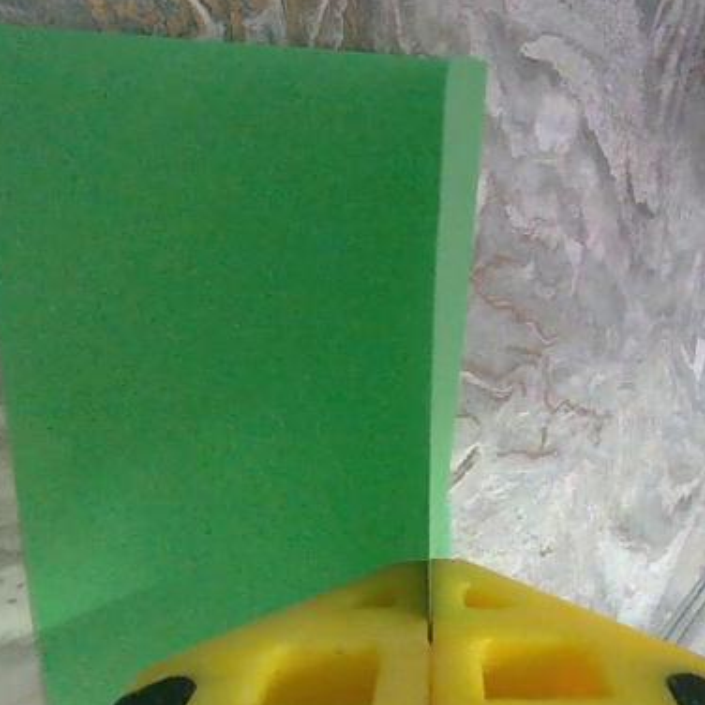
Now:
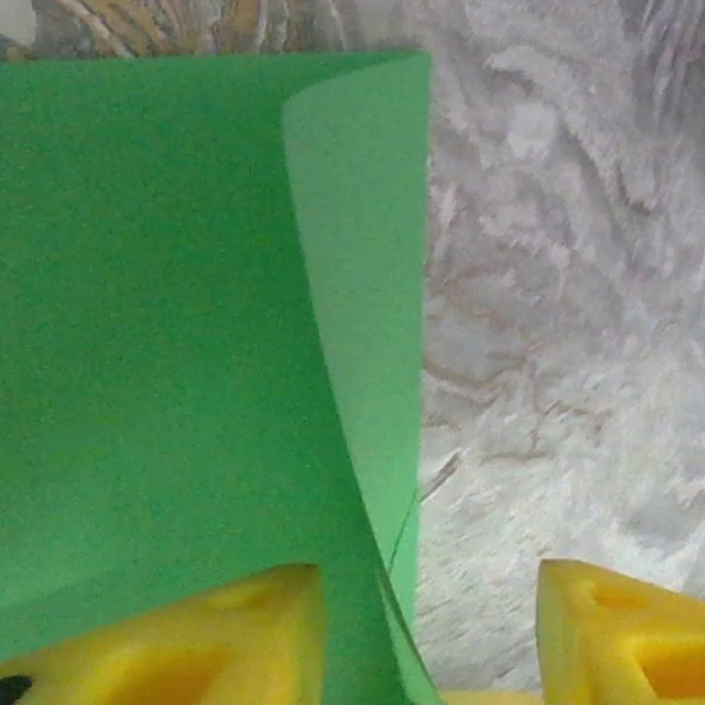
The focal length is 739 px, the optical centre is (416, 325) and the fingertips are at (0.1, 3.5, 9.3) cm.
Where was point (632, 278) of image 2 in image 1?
[634, 279]
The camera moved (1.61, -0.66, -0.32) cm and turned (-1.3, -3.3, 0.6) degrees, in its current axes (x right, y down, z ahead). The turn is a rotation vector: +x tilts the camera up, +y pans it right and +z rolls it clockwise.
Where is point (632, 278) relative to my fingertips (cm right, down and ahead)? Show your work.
Match in image 1: (634, 279)
Lens distortion: small
Corrected for the turn = (634, 279) rotated by (1.3, 3.3, -0.6) degrees = (681, 259)
Disparity in x = 681 - 632 = 49 px
Pixels from centre = 681 - 416 = 265 px
Depth = (focal length · move right - pixels from centre · move ahead) / disparity = (739 · 1.61 - 265 · (-0.32)) / 49 = (1189.79 - (-84.8)) / 49 = 1274.59 / 49 = 26.0 cm
Right of the camera = (x - centre x) · depth / focal length = (632 - 416) · 26.0 / 739 = 7.6 cm
Down from the camera = (y - centre y) · depth / focal length = (278 - 325) · 26.0 / 739 = -1.7 cm
Offset = (right, down, depth) - fingertips = (7.6, -1.7, 26.0) - (0.1, 3.5, 9.3) = (7.5, -5.2, 16.7) cm
If I closed now, would that point be between the fingertips? no
